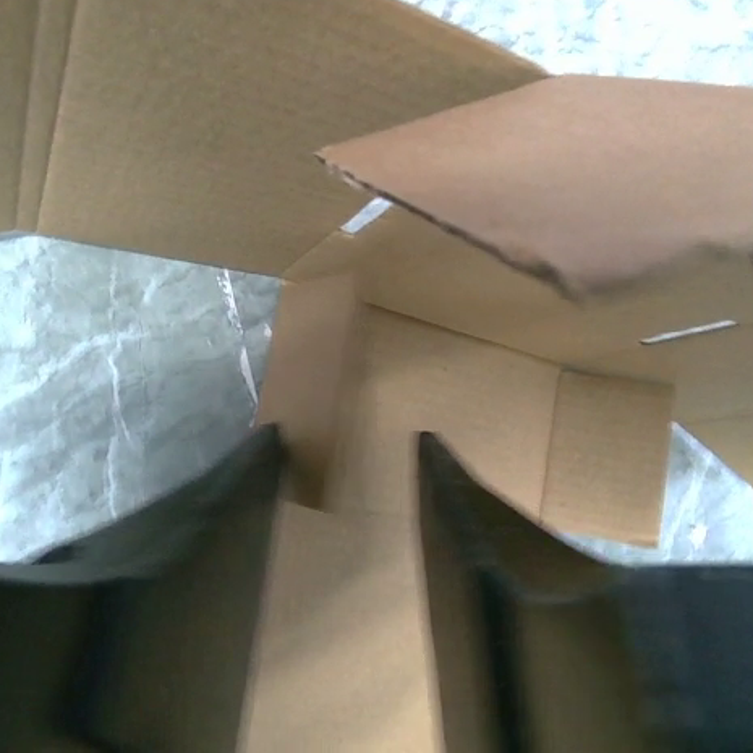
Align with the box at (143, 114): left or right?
left
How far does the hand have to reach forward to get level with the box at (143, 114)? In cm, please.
approximately 1.7cm
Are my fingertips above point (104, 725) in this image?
yes
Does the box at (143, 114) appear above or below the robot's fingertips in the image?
above
